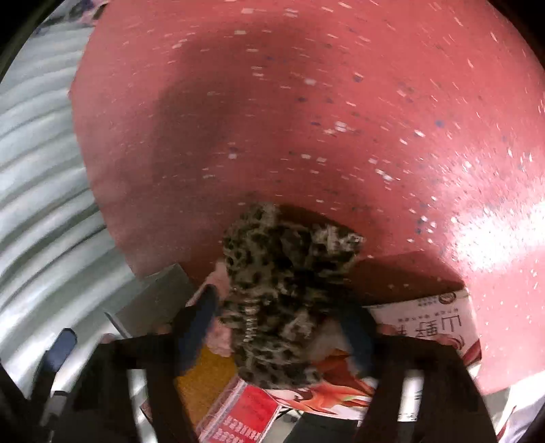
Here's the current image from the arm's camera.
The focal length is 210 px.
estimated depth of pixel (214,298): 11 centimetres.
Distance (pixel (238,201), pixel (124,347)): 11 centimetres.
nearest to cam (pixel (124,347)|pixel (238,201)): Pixel (124,347).
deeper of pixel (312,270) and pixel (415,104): Pixel (312,270).
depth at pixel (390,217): 10 centimetres.
